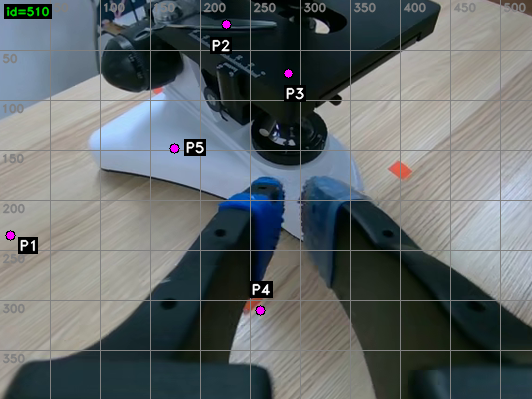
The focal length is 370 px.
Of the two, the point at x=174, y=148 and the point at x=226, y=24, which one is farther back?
The point at x=174, y=148

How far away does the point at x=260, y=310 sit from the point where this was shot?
12.1 inches

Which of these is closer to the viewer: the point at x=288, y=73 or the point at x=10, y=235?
The point at x=288, y=73

